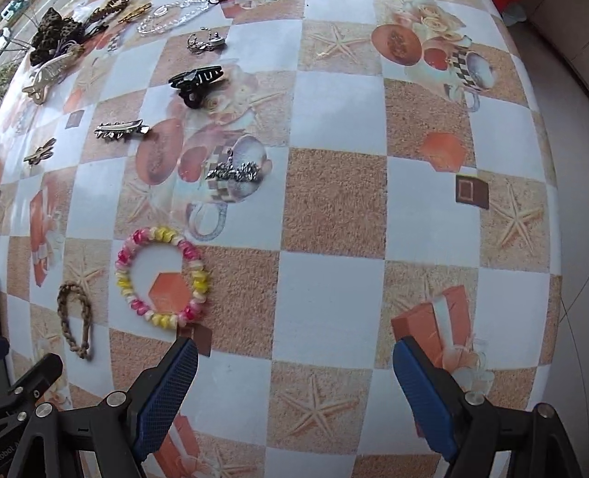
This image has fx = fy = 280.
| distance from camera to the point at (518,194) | 151 mm. |
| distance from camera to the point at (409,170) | 166 mm. |
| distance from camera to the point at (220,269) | 170 mm. |
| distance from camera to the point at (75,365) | 173 mm. |
